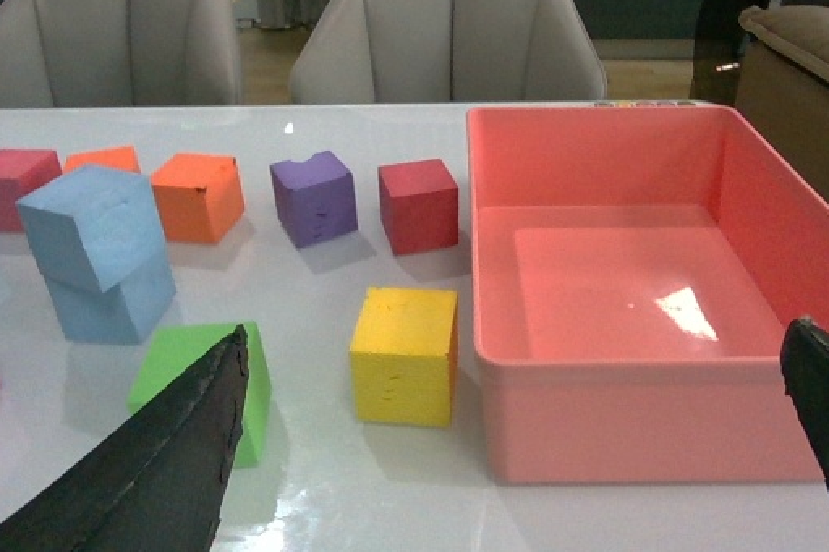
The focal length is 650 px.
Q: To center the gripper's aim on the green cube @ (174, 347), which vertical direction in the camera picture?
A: Down.
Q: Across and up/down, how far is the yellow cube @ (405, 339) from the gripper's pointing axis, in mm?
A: Left by 27 millimetres and down by 199 millimetres.
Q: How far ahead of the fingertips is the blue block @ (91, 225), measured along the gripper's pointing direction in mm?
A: 276 millimetres.
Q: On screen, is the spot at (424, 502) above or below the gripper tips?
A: Below.
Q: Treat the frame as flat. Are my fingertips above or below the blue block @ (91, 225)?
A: Below.
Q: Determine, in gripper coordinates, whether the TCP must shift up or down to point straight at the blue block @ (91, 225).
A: Down.
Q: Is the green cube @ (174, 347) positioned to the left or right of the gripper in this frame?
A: Left.
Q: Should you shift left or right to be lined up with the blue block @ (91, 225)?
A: Left.
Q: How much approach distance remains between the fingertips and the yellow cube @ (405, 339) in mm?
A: 217 millimetres.
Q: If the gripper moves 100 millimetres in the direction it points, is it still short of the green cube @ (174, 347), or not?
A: Yes.
